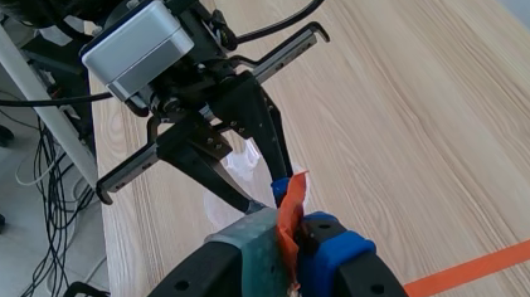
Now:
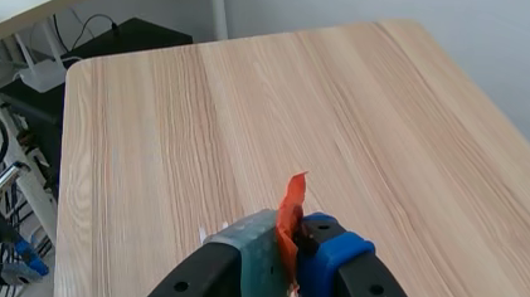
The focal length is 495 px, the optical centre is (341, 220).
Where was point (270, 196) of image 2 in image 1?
[287, 115]
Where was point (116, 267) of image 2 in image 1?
[154, 190]
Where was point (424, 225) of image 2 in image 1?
[436, 128]
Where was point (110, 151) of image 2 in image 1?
hidden
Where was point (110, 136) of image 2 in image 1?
hidden
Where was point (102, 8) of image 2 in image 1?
out of view
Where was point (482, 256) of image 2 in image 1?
[493, 151]
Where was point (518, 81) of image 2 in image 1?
out of view
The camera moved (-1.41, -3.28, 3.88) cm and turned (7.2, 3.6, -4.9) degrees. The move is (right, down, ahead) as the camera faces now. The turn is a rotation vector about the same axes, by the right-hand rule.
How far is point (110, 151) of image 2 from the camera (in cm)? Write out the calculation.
Same point in image 1: hidden, so can't triangulate
Estimated depth ≈ 63.3 cm
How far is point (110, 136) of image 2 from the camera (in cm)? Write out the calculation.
Same point in image 1: hidden, so can't triangulate
Estimated depth ≈ 65.2 cm
